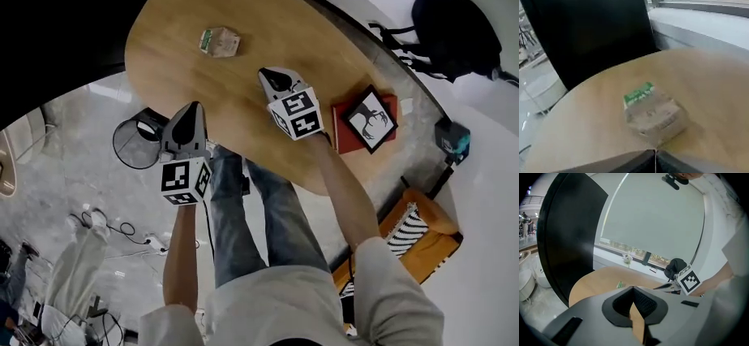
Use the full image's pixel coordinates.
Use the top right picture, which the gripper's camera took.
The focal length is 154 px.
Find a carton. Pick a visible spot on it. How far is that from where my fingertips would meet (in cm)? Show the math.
Where the fingertips would meet: pixel (646, 150), depth ≈ 10.7 cm
Carton: pixel (652, 110), depth ≈ 22.7 cm
Forward = object depth - fingertip depth = 22.7 - 10.7 = 12.0 cm
Right of the fingertips ≈ 0.1 cm
Down from the fingertips ≈ -0.5 cm
Straight-line distance = √(forward² + right² + down²) = √(12.0² + 0.1² + (-0.5)²) = 12.0 cm
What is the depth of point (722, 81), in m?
0.282
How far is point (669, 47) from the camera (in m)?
1.089
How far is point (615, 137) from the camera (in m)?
0.228
